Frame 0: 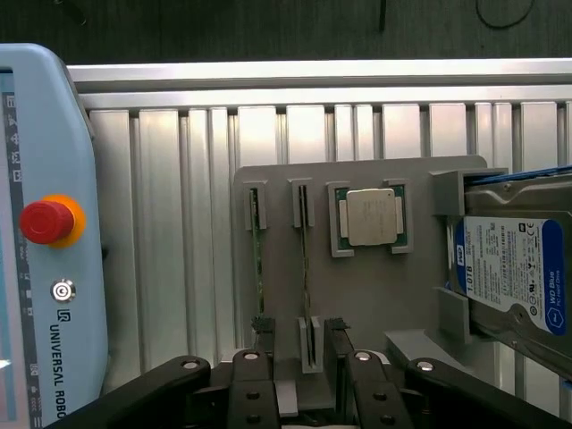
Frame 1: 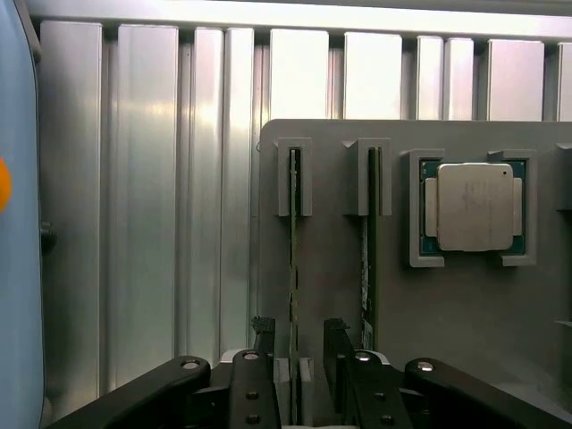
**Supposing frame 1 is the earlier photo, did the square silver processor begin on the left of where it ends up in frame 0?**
no

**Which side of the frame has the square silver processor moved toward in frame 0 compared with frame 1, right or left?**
left

